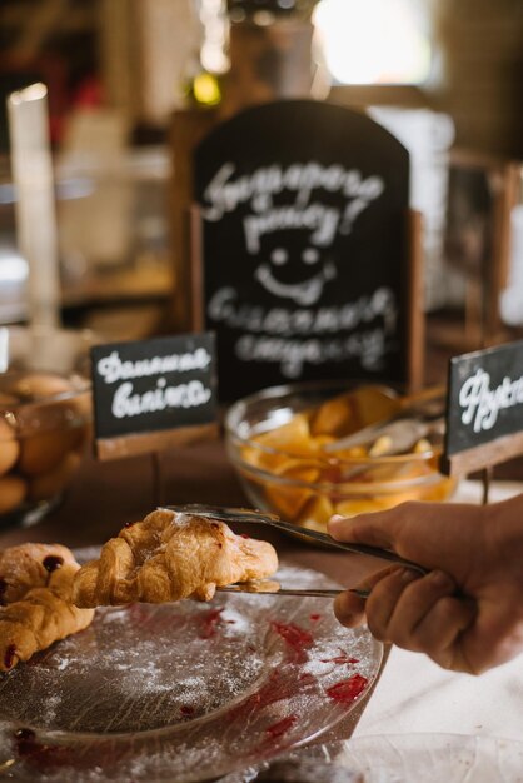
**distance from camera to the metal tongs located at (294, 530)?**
about 89 cm

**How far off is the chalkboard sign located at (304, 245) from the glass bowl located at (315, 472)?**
about 37 cm

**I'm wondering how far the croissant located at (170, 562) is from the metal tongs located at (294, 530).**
about 8 cm

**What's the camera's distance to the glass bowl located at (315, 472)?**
about 109 cm

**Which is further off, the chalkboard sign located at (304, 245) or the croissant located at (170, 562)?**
the chalkboard sign

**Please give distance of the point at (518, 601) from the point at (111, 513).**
about 44 cm

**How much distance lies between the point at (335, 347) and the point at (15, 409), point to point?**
about 43 cm

